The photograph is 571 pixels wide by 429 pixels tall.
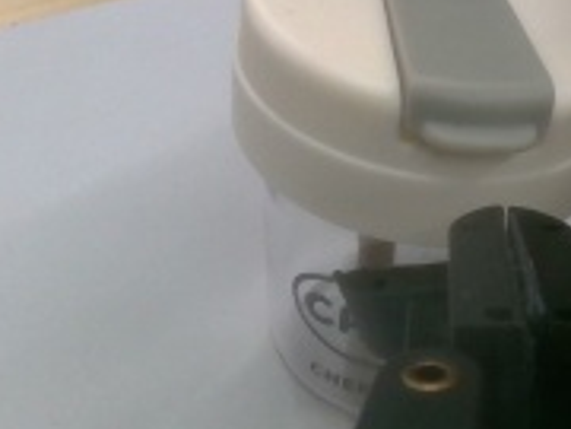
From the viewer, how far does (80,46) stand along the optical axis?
339mm

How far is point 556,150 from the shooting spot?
0.105 metres

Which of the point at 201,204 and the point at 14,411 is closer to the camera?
the point at 14,411

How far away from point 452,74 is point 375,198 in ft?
0.083

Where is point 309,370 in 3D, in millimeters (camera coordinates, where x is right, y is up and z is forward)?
(7, -40, 181)

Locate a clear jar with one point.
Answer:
[312,319]

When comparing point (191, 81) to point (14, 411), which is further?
point (191, 81)

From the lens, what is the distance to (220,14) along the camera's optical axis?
366mm

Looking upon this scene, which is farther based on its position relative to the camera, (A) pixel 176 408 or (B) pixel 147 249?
(B) pixel 147 249

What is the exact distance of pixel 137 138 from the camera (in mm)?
291

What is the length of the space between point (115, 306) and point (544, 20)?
0.156m

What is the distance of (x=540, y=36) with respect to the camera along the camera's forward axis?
4.95 inches

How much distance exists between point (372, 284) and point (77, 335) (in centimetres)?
12.4

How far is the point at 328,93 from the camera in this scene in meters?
0.117

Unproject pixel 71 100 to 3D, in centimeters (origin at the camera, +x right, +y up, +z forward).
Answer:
(-8.5, 4.7, 30.9)

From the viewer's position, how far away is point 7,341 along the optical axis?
220 mm

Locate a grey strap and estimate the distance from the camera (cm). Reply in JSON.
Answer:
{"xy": [461, 30], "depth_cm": 12.2}

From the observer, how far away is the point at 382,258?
0.437 ft

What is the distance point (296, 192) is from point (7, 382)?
12.1 centimetres
